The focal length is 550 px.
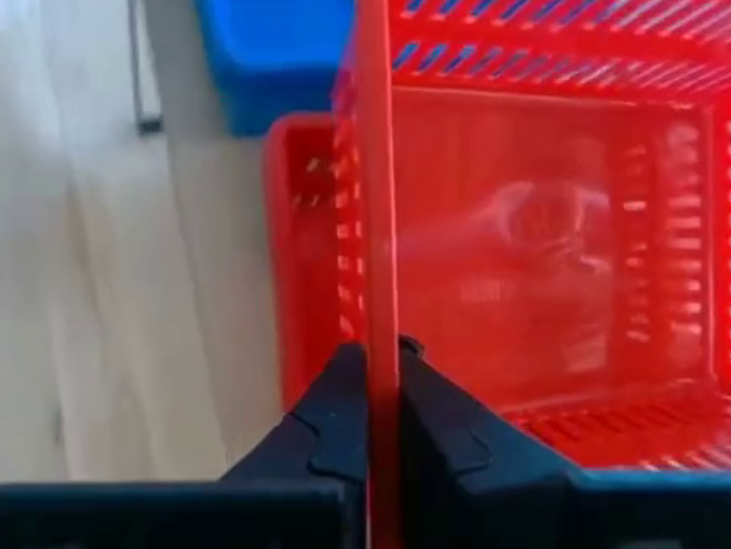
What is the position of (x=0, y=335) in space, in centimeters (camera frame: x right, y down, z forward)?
(-21.0, 3.5, 29.9)

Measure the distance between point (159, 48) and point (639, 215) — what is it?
321 millimetres

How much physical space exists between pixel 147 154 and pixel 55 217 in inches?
2.80

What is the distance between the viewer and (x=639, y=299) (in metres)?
0.23

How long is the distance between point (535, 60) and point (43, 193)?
0.29m

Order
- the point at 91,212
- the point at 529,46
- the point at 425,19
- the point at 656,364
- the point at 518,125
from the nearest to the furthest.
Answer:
the point at 425,19 < the point at 529,46 < the point at 518,125 < the point at 656,364 < the point at 91,212

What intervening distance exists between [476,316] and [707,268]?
0.11 metres

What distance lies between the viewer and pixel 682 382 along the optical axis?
0.24 metres

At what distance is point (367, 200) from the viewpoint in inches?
3.59

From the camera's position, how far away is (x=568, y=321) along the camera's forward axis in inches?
8.77

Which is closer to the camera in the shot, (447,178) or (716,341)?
(447,178)

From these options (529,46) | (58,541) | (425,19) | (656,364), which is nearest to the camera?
(58,541)

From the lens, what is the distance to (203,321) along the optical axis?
1.127ft

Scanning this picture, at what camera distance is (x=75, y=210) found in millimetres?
329

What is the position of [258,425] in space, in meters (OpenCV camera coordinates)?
(-0.068, 0.095, 0.342)

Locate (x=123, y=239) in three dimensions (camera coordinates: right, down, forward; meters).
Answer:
(-0.153, -0.022, 0.336)

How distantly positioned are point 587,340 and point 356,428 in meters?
0.18

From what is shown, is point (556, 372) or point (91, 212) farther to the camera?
point (91, 212)

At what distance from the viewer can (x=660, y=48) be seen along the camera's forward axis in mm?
198

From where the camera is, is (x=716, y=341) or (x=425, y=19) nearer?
(x=425, y=19)

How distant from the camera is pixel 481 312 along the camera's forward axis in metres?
0.21

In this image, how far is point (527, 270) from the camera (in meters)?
0.22

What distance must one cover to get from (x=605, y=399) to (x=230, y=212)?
0.820 ft
